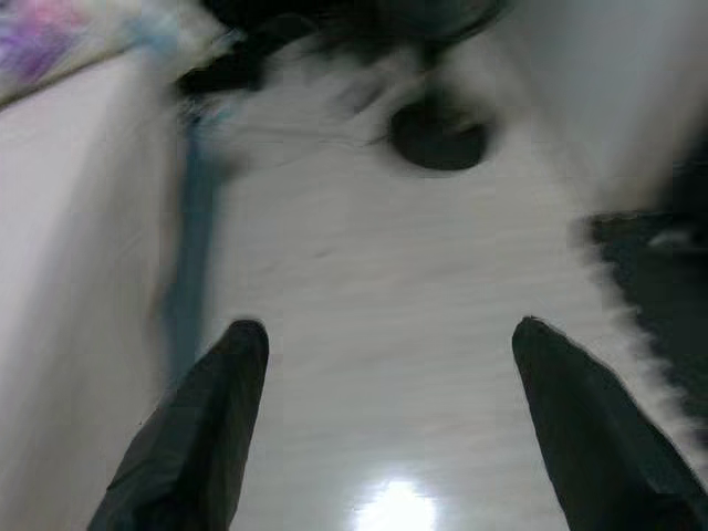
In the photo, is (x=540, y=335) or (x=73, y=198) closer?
(x=540, y=335)

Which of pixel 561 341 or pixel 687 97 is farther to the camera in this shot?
pixel 687 97

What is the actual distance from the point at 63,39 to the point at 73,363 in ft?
1.814

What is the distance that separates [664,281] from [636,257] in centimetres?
7.0

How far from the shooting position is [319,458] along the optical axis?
79.0cm

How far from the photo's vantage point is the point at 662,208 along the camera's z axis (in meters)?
0.951

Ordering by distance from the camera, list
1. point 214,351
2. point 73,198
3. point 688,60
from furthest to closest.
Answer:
1. point 688,60
2. point 73,198
3. point 214,351

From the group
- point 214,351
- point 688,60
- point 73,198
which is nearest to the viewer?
point 214,351

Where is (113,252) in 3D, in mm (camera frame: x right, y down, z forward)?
(-355, -19, 654)

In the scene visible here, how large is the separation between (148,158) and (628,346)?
3.129 feet

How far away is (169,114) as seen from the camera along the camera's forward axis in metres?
0.919

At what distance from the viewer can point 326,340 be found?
0.904 m

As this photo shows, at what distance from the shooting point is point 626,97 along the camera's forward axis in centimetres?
84.4

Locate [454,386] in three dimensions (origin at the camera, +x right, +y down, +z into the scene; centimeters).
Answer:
(18.3, 22.6, 84.0)

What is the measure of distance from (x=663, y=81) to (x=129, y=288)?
0.958 metres

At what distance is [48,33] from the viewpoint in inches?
28.31

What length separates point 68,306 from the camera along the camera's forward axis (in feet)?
1.805

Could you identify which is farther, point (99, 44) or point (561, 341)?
point (99, 44)

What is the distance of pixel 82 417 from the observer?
0.535 m

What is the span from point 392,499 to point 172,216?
2.133 feet

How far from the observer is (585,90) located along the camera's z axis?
955mm

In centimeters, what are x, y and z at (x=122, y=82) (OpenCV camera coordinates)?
(-41.1, -32.2, 78.2)

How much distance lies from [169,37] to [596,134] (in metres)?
0.880
